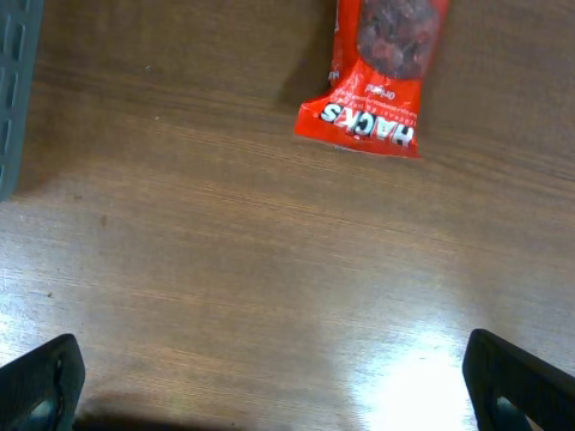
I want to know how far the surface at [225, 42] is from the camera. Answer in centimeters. 35.4 centimeters
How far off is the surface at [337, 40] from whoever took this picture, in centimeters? 34.3 centimeters
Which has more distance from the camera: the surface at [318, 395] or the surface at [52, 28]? the surface at [318, 395]
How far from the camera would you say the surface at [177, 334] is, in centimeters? 38.5 centimeters
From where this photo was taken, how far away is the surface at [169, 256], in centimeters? 37.4 centimeters
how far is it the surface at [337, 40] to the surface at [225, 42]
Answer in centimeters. 10.1 centimeters
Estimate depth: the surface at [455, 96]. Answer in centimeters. 37.9 centimeters
